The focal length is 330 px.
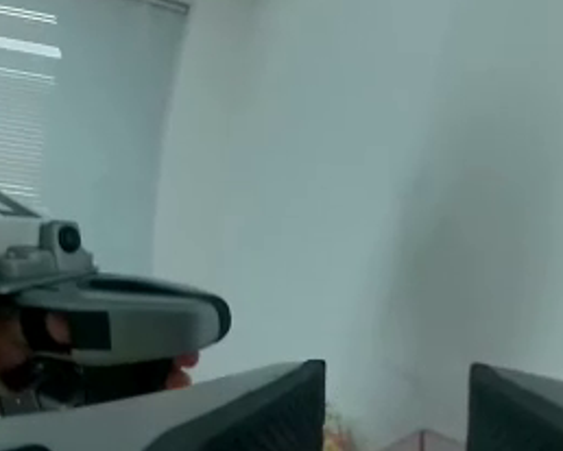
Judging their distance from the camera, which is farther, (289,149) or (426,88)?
(289,149)

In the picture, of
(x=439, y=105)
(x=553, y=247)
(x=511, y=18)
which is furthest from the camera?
(x=439, y=105)

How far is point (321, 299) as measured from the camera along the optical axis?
0.64 metres

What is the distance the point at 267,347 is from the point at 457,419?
56.6 centimetres

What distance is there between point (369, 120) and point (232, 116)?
95.3 centimetres

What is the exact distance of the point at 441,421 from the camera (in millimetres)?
354

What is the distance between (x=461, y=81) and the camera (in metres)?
0.38

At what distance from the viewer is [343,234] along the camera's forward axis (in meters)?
0.59

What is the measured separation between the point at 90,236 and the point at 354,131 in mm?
1121

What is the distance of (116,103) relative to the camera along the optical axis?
4.327ft

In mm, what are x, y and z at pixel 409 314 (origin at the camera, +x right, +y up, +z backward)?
(174, -130, -433)

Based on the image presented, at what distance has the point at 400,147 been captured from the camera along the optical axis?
0.48 meters

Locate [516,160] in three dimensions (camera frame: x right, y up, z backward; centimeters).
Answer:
(25.8, 7.4, -30.0)

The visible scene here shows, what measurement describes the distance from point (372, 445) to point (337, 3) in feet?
3.14

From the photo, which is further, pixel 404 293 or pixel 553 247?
pixel 404 293

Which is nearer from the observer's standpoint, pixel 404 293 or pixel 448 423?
pixel 448 423

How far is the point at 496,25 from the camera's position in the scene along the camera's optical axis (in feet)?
1.07

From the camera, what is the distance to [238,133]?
1.27 metres

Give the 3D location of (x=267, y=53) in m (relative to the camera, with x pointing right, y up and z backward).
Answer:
(-0.077, 0.616, -1.137)

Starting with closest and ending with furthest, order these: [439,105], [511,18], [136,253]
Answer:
[511,18]
[439,105]
[136,253]

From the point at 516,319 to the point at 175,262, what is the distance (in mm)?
1266

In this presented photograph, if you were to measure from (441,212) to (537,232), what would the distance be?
0.14 m

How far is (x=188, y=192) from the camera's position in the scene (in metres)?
1.39
